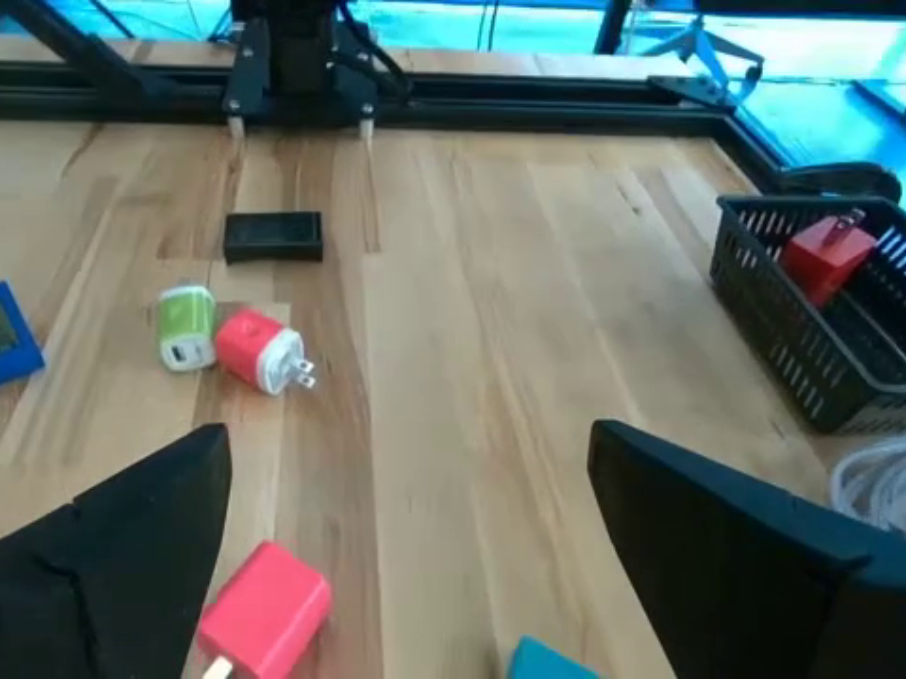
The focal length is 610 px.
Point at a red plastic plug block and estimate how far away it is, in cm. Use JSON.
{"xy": [825, 253], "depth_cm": 32.8}
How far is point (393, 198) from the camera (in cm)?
44.2
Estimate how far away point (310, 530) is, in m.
0.260
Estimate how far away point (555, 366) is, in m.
0.335
